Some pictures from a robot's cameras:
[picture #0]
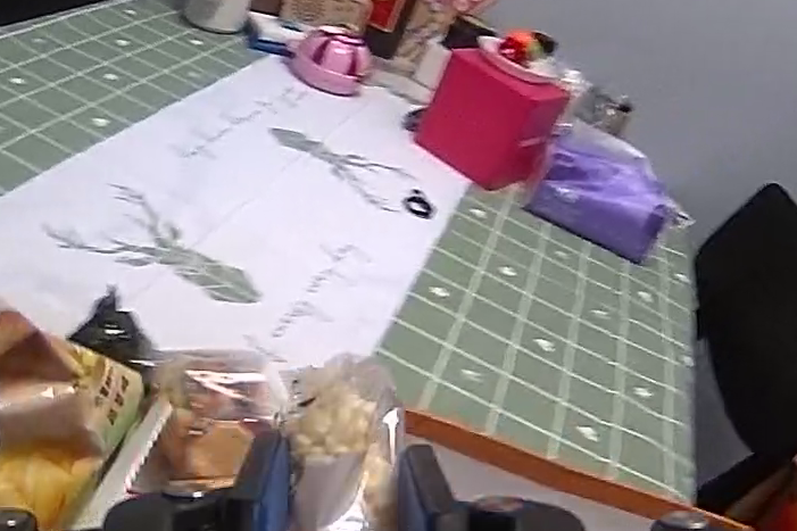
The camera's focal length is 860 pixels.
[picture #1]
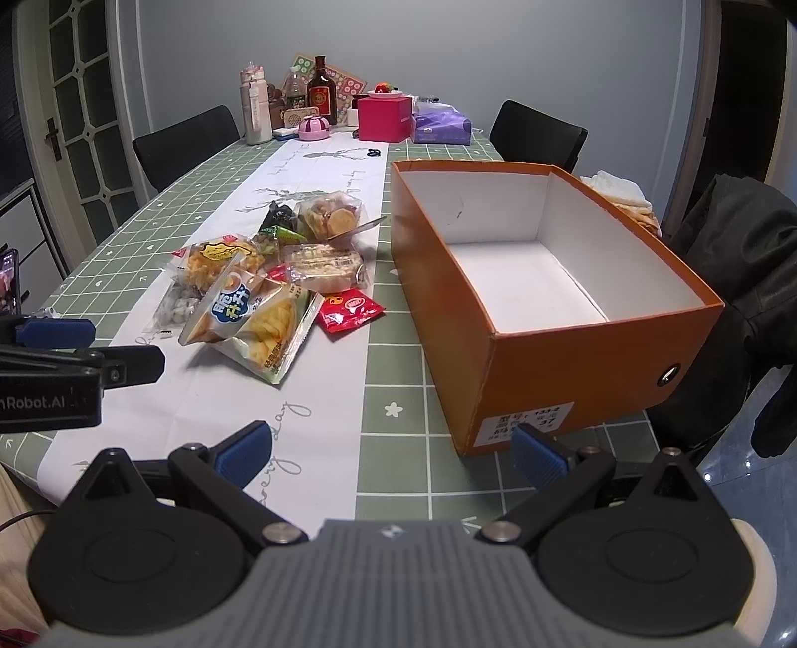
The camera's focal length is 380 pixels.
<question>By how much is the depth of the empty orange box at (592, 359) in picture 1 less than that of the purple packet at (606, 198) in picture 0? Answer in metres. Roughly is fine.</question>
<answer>0.69 m.</answer>
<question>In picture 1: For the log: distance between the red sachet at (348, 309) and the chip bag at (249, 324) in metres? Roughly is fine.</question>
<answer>0.10 m.</answer>
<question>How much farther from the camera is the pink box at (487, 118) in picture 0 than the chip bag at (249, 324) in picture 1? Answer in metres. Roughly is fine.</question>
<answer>0.61 m.</answer>
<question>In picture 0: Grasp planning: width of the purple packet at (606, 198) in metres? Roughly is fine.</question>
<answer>0.15 m.</answer>
